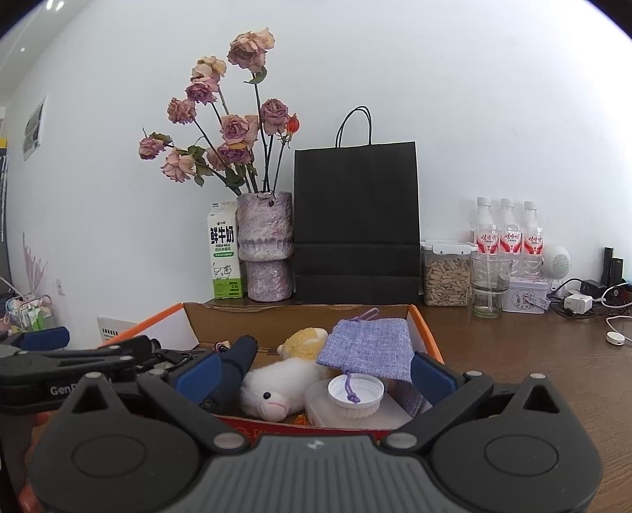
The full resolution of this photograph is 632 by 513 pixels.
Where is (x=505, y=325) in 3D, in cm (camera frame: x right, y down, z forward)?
(32.7, 7.0, 43.1)

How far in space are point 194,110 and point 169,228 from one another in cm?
39.8

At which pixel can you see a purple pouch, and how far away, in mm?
(367, 347), 245 mm

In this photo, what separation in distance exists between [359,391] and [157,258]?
864 millimetres

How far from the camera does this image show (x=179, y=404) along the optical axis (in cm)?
6.7

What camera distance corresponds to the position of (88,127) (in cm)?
82.8

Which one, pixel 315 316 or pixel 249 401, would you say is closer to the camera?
pixel 249 401

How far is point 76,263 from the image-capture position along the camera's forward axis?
100.8 centimetres

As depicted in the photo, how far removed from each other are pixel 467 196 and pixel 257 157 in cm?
47.6

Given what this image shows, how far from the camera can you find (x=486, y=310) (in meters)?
0.480

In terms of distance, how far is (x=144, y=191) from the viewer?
0.810 meters

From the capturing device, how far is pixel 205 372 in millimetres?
111

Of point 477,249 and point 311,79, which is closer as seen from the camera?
point 477,249

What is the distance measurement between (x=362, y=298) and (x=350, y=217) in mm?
162

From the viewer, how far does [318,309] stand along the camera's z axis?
1.225 feet

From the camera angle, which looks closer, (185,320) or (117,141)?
(185,320)

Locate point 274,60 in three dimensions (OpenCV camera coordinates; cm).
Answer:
(-11.3, -60.2, 61.0)

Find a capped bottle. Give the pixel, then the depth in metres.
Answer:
(356, 399), 0.190 metres

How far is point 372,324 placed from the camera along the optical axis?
280 mm
